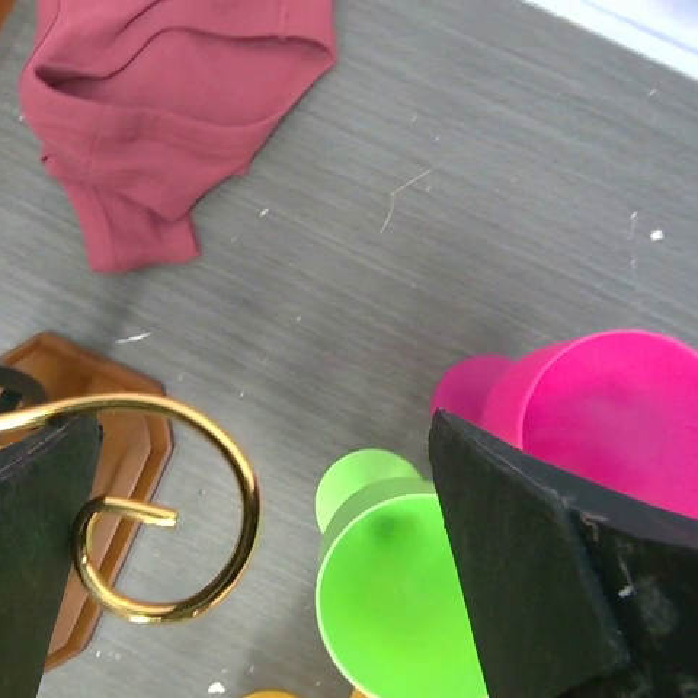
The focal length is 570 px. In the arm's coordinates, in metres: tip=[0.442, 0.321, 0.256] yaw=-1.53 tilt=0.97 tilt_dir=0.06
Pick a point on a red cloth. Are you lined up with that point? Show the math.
Red cloth: at (153, 101)
Spot straight below the gripper: (278, 415)
Offset right in the image ≈ -0.081 m
Offset up in the image ≈ 0.203 m
Image right, in the arm's axes = (cos(yaw), sin(yaw)) = (cos(-1.53), sin(-1.53)) = (0.041, -0.999)
Image up, in the arm's axes = (-sin(yaw), cos(yaw)) = (0.999, 0.041)
Move = offset right × image right + offset up × image up = -0.081 × (0.041, -0.999) + 0.203 × (0.999, 0.041) = (0.199, 0.089) m
Goal = tip + move = (0.442, 0.321) + (0.199, 0.089) = (0.641, 0.410) m
Distance to move = √(0.199² + 0.089²) = 0.218 m
Lined up (within 0.02 m)? 0.218 ≥ 0.02, so no
